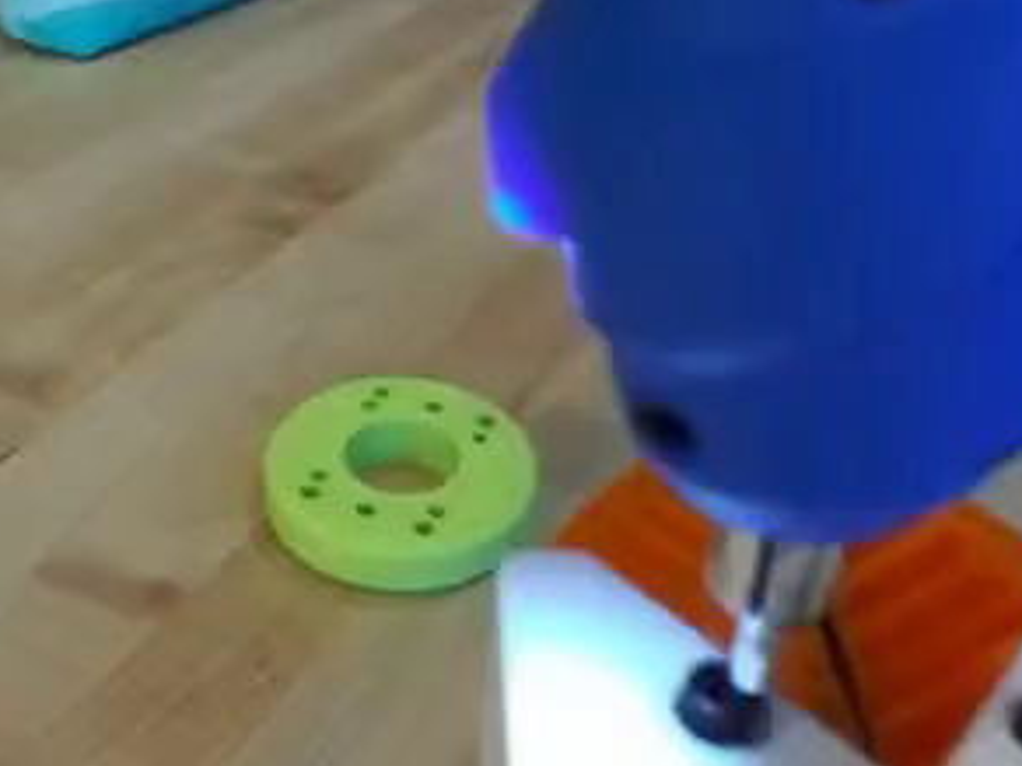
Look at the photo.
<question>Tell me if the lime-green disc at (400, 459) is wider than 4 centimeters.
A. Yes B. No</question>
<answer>A</answer>
